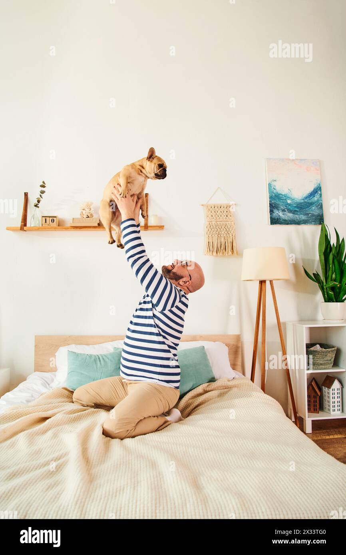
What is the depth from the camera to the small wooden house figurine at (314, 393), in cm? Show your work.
Edge pixels: (313, 377), (313, 413)
Physical span across the view: about 27.0 cm
Span in the image = 413 - 377 = 36 px
Focal length: about 360 px
Distance from the camera = focal length * physical span / span in the image = 360 * 27.0 / 36 = 270.0 cm
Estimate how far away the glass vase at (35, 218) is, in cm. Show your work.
Edge pixels: (35, 207), (34, 227)
Physical span across the view: about 15.0 cm
Span in the image = sqrt((35 - 34)^2 + (227 - 207)^2) = 20 px
Distance from the camera = focal length * physical span / span in the image = 360 * 15.0 / 20 = 270.0 cm
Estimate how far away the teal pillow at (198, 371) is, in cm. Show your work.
Edge pixels: (181, 349), (181, 398)
Physical span across the view: about 29.2 cm
Span in the image = 398 - 349 = 49 px
Distance from the camera = focal length * physical span / span in the image = 360 * 29.2 / 49 = 214.5 cm
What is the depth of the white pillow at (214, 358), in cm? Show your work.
Edge pixels: (183, 341), (232, 379)
Physical span across the view: about 41.5 cm
Span in the image = sqrt((232 - 183)^2 + (379 - 341)^2) = 62 px
Distance from the camera = focal length * physical span / span in the image = 360 * 41.5 / 62 = 241.0 cm
